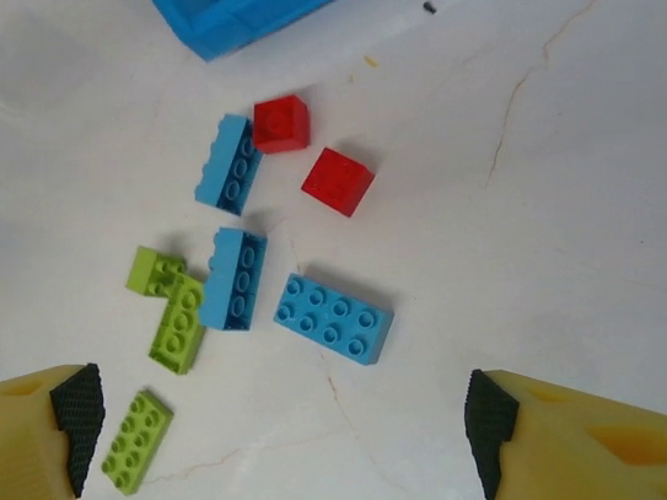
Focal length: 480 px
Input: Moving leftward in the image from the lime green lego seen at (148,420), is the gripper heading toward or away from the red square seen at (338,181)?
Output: away from
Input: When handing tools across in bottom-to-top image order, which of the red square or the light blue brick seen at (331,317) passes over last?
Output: the red square
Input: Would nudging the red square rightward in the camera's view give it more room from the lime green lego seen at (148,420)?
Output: yes
